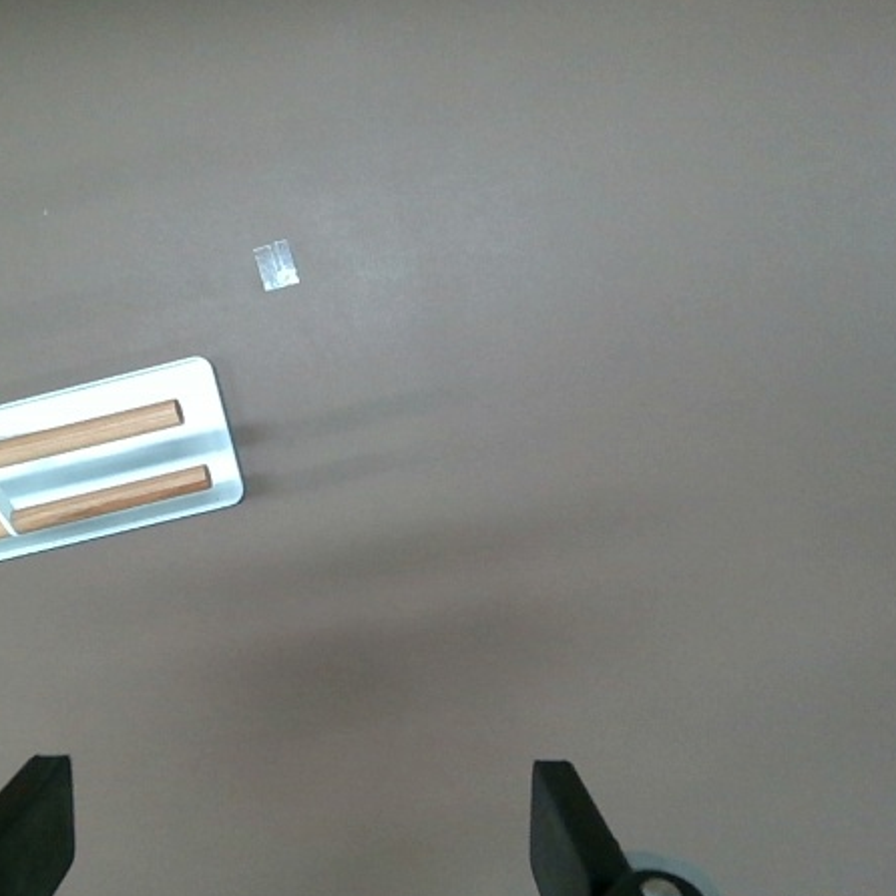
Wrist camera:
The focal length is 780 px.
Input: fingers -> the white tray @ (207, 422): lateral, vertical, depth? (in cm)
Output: left by 9 cm; up by 7 cm; forward by 39 cm
